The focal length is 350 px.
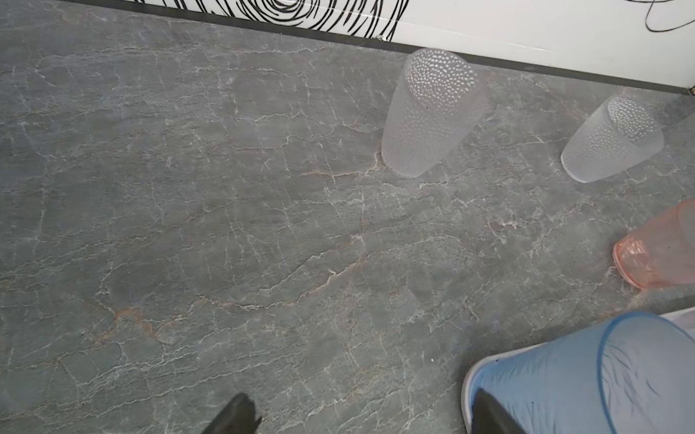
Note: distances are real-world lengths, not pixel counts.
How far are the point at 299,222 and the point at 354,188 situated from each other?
0.206 ft

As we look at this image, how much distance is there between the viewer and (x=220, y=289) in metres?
0.27

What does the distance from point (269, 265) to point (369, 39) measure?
31.8 cm

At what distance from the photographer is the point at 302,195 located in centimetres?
31.9

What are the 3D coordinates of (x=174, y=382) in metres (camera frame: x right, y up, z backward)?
(-0.116, -0.104, -0.240)

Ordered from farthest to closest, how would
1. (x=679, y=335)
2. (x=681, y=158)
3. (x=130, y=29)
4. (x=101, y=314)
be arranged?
(x=681, y=158), (x=130, y=29), (x=101, y=314), (x=679, y=335)

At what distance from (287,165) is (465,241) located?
0.615 ft

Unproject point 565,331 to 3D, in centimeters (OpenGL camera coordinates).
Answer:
(21.0, -10.3, -32.4)

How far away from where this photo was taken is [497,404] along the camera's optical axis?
84 mm

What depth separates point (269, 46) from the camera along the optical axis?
1.261ft

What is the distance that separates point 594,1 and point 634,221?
0.28m

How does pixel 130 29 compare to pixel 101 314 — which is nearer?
pixel 101 314

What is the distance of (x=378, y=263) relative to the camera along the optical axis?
308mm

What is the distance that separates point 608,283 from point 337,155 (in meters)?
0.32

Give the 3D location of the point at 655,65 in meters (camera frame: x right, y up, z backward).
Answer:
(0.524, 0.241, -0.556)

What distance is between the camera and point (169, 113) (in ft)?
1.06

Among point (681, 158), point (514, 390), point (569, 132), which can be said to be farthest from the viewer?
point (681, 158)

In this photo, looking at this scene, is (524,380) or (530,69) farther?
(530,69)

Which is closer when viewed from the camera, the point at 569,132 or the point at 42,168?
the point at 42,168

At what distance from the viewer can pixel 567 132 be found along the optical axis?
447mm

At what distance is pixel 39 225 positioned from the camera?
26.1cm

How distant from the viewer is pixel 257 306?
271 millimetres

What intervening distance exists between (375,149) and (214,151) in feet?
0.51
